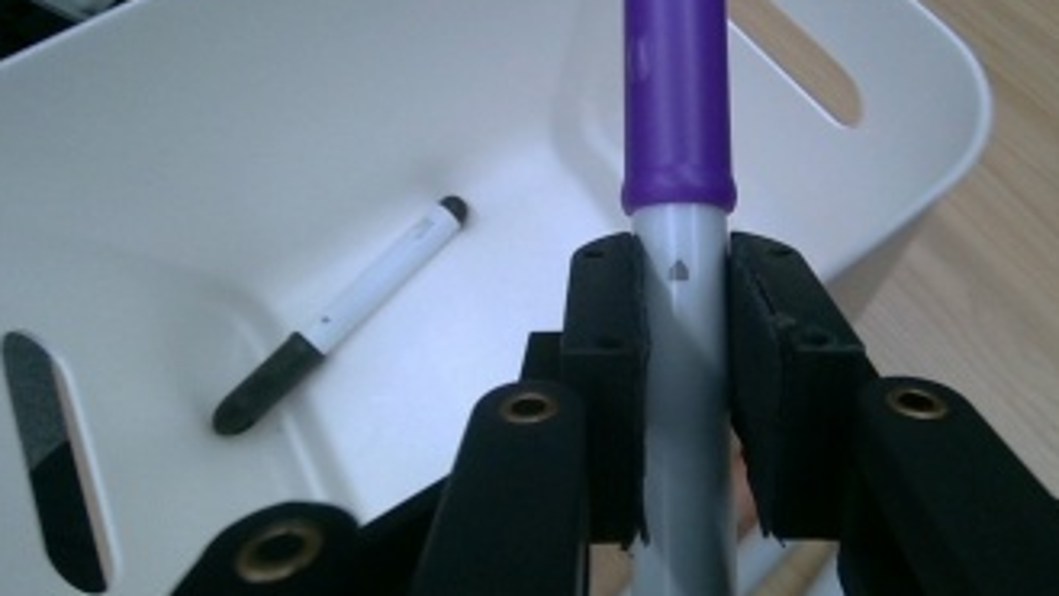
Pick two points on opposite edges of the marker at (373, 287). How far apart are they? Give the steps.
Physical span ≈ 13.1 cm
Opposite edges: (217, 430), (464, 204)
Span in pixels = √((464 - 217)² + (430 - 204)²) = 335 px
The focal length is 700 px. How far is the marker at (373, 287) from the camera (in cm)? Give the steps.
Distance = focal length × physical span / span in pixels = 700 × 13.1 / 335 = 27.4 cm
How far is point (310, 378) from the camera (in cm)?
29.1
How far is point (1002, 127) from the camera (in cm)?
33.6
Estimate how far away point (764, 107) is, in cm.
26.5
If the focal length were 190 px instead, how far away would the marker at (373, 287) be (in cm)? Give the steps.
Distance = focal length × physical span / span in pixels = 190 × 13.1 / 335 = 7.4 cm
